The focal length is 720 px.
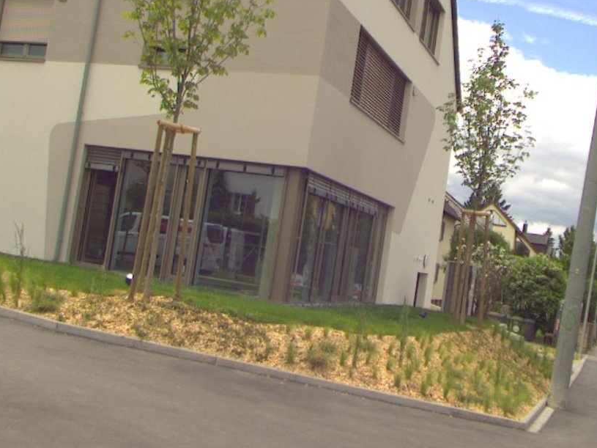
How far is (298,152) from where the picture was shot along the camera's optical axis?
14.5 meters

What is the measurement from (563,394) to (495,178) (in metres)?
5.45

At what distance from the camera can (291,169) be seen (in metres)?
14.7

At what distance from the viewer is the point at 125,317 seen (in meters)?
9.30

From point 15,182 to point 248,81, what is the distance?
6.38m

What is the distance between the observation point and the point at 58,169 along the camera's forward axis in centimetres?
1690

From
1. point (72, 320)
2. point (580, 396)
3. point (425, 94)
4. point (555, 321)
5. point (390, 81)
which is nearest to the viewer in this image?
point (72, 320)

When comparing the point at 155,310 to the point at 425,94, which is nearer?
the point at 155,310

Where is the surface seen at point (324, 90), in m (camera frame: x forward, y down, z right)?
(14.68, -2.61, 0.53)

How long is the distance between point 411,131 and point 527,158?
20.1 feet

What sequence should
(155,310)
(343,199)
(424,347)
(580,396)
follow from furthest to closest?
(343,199) → (580,396) → (424,347) → (155,310)

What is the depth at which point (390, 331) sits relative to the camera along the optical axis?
11060mm

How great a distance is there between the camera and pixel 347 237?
57.8ft

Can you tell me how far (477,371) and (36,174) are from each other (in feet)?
36.9

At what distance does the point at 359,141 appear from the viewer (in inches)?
665

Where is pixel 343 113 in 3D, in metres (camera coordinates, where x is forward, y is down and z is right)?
(15.82, -2.34, 1.01)

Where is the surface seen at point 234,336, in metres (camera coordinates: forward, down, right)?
(9.43, 1.41, -0.82)

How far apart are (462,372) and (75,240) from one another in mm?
9939

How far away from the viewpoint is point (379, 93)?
60.4 ft

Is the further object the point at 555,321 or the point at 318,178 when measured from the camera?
the point at 555,321

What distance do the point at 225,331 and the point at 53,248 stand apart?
8592 mm

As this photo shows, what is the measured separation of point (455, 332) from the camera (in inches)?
521

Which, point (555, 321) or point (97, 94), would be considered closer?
point (97, 94)
